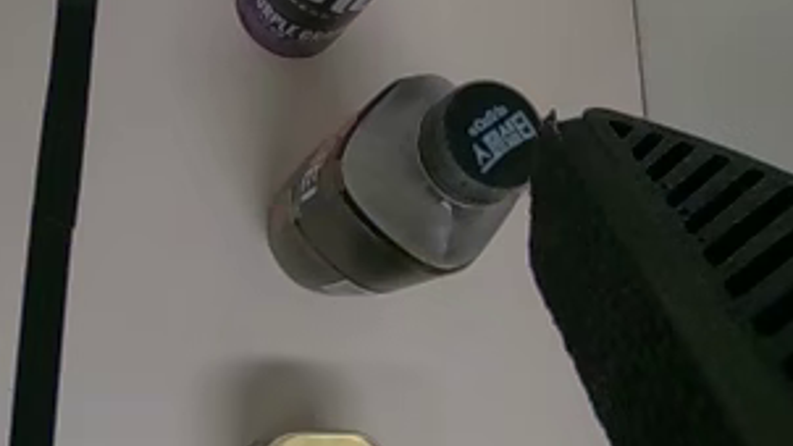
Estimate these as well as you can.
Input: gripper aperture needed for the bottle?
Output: 6.6 cm.
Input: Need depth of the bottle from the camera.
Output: 37.3 cm.
